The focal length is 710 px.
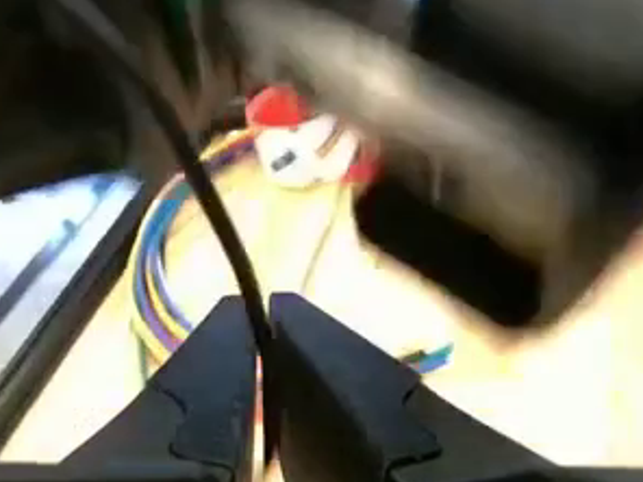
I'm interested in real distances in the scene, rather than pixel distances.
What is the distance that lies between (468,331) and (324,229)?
14.0 cm

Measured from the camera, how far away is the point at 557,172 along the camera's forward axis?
2.97 inches

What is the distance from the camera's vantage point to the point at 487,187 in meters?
0.086

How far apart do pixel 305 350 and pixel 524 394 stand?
30.9 cm

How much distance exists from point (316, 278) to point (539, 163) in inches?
15.48

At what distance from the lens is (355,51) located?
0.082m

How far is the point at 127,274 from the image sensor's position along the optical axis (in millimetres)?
487

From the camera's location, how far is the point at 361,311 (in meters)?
0.435

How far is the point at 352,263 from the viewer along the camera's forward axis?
47.3 centimetres

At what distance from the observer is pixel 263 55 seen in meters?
0.092

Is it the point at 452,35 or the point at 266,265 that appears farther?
the point at 266,265

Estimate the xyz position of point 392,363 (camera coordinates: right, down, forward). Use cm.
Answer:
(0.7, 1.4, 8.2)

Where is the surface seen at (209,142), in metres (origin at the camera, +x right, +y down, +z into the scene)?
(-0.102, -0.090, 0.629)

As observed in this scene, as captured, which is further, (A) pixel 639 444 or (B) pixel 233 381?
(A) pixel 639 444

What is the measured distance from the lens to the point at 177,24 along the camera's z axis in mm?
89

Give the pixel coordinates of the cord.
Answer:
(224, 226)

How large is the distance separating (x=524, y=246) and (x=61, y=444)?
36.2 centimetres

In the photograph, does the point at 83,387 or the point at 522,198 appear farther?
the point at 83,387
